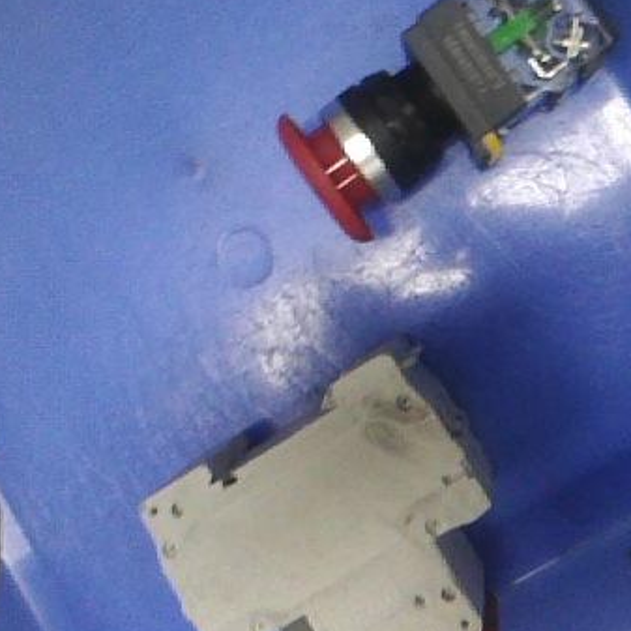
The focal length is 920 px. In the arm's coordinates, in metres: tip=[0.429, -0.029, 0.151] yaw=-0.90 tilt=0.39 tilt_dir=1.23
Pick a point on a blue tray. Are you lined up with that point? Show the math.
Blue tray: at (21, 197)
Where the gripper would land: (410, 412)
Offset right in the picture: about -0.115 m
Offset up in the picture: about 0.047 m
Picture right, in the arm's axes = (cos(yaw), sin(yaw)) = (cos(-0.90), sin(-0.90)) = (0.622, -0.783)
Picture up, in the arm's axes = (-sin(yaw), cos(yaw)) = (0.783, 0.622)
Move = offset right * picture right + offset up * picture up = -0.115 * (0.622, -0.783) + 0.047 * (0.783, 0.622) = (-0.035, 0.119) m
New position = tip + move = (0.429, -0.029) + (-0.035, 0.119) = (0.394, 0.090) m
Length of the move = sqrt((-0.035)^2 + 0.119^2) = 0.124 m
Lined up (within 0.02 m)? 0.124 >= 0.02, so no
